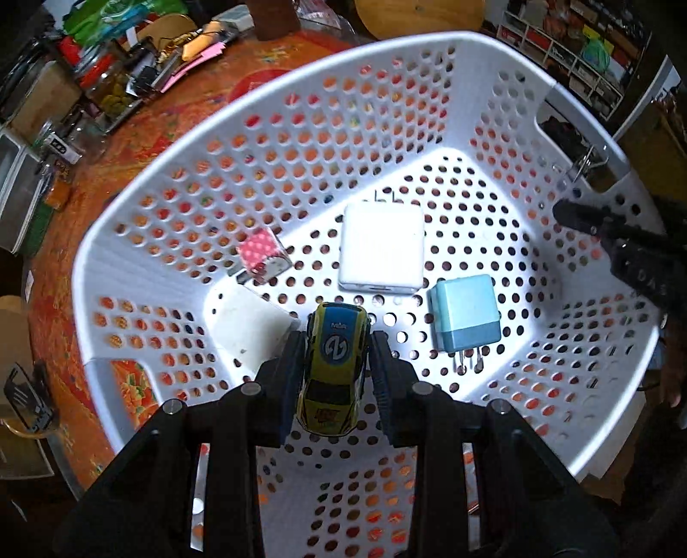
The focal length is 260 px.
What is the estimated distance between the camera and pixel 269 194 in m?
0.181

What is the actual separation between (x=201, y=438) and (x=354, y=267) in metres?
0.138

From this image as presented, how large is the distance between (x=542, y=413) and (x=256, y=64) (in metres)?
0.564

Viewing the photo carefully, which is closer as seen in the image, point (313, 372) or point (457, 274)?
point (313, 372)

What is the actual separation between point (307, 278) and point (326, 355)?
0.112m

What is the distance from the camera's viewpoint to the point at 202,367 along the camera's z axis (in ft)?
0.571

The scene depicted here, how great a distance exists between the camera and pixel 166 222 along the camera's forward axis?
0.140m

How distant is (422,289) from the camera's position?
20.0 cm

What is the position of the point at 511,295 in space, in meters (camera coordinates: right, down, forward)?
(0.149, 0.019, 0.190)

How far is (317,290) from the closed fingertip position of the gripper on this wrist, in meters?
0.084

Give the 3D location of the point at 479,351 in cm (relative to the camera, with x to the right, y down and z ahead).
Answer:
(11.5, 6.3, 18.2)

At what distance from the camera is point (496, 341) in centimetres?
15.6

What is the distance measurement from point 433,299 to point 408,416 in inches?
4.87

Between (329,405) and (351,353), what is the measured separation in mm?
25

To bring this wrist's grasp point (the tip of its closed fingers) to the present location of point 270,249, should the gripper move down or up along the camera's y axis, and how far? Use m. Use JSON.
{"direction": "up", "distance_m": 0.052}

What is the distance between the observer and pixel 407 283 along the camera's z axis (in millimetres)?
171

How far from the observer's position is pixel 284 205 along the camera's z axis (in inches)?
7.75

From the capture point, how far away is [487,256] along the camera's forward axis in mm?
200

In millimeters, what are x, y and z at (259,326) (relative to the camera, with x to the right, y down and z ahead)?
(-59, 41, 195)

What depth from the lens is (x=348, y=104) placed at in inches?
5.77

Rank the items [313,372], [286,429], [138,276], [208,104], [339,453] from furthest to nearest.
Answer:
[208,104], [339,453], [138,276], [313,372], [286,429]

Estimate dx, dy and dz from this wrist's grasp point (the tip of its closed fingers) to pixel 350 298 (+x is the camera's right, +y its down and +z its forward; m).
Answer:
(0.011, -0.015, 0.075)

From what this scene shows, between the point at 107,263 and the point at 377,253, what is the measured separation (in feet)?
0.583

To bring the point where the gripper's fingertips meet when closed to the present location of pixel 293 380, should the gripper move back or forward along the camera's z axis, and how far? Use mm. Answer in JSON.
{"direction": "back", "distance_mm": 41}

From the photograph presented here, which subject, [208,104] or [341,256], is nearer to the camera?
[341,256]

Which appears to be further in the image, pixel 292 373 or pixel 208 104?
pixel 208 104

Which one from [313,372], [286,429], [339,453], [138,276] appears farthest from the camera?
[339,453]
